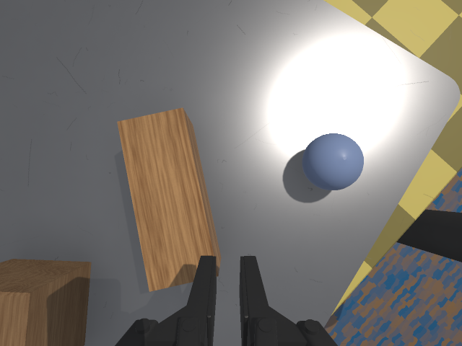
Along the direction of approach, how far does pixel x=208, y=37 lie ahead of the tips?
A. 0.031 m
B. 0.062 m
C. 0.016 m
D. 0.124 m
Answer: D
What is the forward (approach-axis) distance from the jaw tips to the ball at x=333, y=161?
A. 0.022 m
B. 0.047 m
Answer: B
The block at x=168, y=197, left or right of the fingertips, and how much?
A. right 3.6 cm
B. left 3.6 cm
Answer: B
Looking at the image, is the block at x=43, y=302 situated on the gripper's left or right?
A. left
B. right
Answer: A
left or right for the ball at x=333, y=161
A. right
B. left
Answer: A
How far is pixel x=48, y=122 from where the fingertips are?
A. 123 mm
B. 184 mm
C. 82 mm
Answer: B
